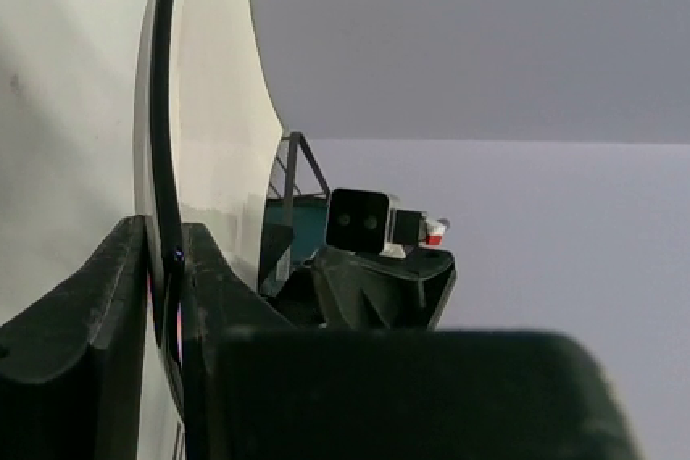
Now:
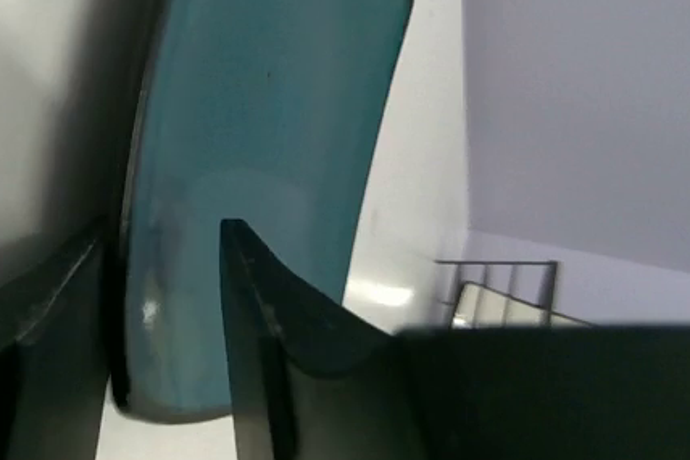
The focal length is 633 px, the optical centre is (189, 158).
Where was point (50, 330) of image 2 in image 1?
on the gripper
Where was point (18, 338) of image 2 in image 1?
on the gripper
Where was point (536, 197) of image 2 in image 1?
[320, 96]
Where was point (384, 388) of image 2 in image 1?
on the gripper
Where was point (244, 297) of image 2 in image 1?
on the gripper
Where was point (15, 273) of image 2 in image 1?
on the gripper
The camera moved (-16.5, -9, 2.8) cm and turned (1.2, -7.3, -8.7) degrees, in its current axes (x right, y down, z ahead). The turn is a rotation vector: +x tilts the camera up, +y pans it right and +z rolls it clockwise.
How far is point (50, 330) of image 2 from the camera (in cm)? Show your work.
Match in image 1: it moves with the camera, so can't triangulate
Estimated depth ≈ 8.3 cm
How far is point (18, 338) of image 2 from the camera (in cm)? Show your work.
Match in image 1: it moves with the camera, so can't triangulate
Estimated depth ≈ 7.6 cm
